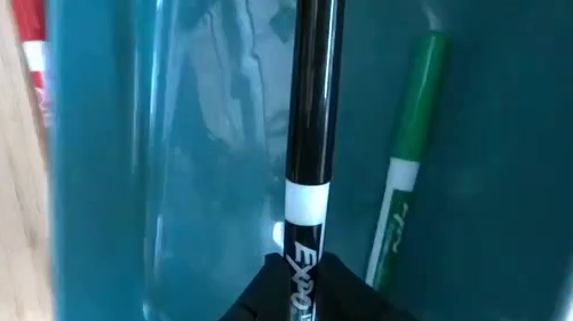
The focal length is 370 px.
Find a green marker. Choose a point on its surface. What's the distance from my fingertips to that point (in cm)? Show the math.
Where the fingertips would meet: at (305, 269), depth: about 10.9 cm
Green marker: at (411, 141), depth: about 13.9 cm
Ahead = object depth - fingertip depth = 13.9 - 10.9 = 3.0 cm
Right of the fingertips: about 4.3 cm
Down from the fingertips: about -4.3 cm
Total distance = sqrt(ahead^2 + right^2 + down^2) = sqrt(3.0^2 + 4.3^2 + (-4.3)^2) = 6.8 cm
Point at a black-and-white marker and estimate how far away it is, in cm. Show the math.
Position in the image: (313, 101)
Opposite edges: (284, 203), (325, 206)
Size in pixels = sqrt((325 - 284)^2 + (206 - 203)^2) = 41 px
Real size: about 1.0 cm
Depth = focal length * real size / size in pixels = 370 * 1.0 / 41 = 9.0 cm
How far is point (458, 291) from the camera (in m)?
0.12
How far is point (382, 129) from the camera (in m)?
0.15
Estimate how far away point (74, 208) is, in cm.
12.8
